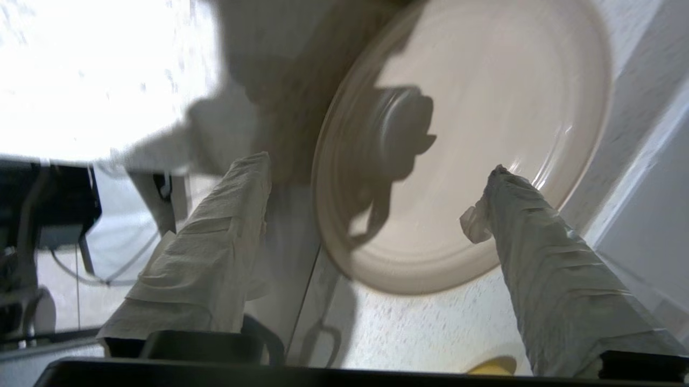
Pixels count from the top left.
Depth estimate for the counter at pixel x=419, y=334, please.
It's about 31.8 centimetres away.
What depth would a depth sensor at the camera report for the plate at pixel x=473, y=134?
Roughly 22.4 centimetres from the viewpoint.
Point x=532, y=80 is how far from the camera?
Close to 21.9 centimetres.
At what distance from the camera does point x=520, y=53 appear?
Its depth is about 20.5 centimetres.
Need the farther of point x=422, y=302 and point x=414, y=49 from the camera.
Point x=422, y=302 is the farther one.
Can you tell me whether point x=454, y=168 or point x=60, y=207 is closer to the camera?
That would be point x=454, y=168.
what is distance between the counter at pixel x=419, y=334 and point x=532, y=80
Best guess: 23.0 centimetres.
